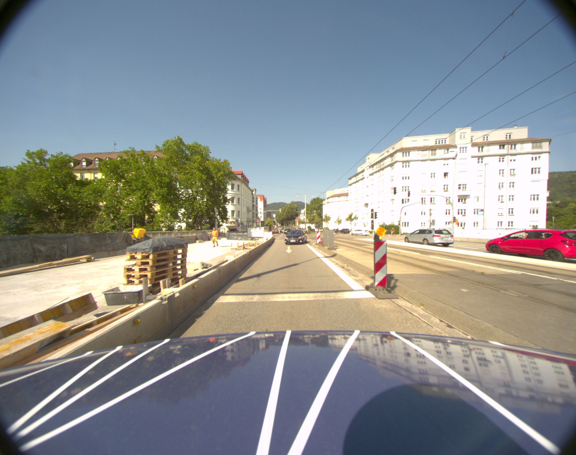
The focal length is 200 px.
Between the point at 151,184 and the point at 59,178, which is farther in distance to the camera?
the point at 59,178

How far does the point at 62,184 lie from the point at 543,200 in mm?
96435

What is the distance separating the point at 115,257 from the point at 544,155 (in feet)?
240

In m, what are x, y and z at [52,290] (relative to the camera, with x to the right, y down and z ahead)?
(-6.98, 1.80, 5.97)

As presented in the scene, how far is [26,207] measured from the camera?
1230 inches

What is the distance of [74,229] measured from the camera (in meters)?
34.0

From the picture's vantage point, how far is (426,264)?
26.5 ft

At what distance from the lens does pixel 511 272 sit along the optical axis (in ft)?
21.6

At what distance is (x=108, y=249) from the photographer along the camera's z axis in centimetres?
1251

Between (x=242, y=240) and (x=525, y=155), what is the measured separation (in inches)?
2401

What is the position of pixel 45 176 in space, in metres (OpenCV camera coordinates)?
(-47.19, -10.26, 39.19)

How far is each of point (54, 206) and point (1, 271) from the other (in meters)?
39.3

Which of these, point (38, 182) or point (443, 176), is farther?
point (443, 176)

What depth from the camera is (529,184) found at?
42947 millimetres

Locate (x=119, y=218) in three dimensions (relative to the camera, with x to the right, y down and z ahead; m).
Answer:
(-26.82, -1.72, 32.05)

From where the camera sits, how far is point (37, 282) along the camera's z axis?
6.70 metres

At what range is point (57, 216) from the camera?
109 feet

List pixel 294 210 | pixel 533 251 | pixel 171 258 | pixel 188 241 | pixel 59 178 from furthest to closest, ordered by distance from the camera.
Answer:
pixel 294 210 → pixel 59 178 → pixel 188 241 → pixel 533 251 → pixel 171 258

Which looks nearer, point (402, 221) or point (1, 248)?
point (1, 248)

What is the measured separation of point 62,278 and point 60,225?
39721 millimetres

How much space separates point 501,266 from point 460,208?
49393 millimetres

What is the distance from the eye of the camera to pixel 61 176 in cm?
3595

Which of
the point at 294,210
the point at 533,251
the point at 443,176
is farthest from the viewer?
the point at 294,210
